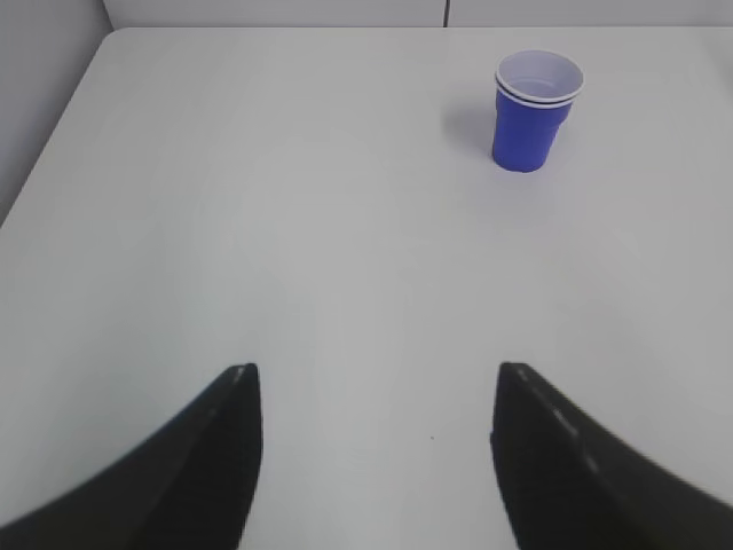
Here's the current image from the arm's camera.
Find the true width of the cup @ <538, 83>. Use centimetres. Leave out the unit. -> 5.6
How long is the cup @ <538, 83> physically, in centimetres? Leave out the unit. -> 10.1
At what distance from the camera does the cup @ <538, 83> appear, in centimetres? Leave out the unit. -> 49.5
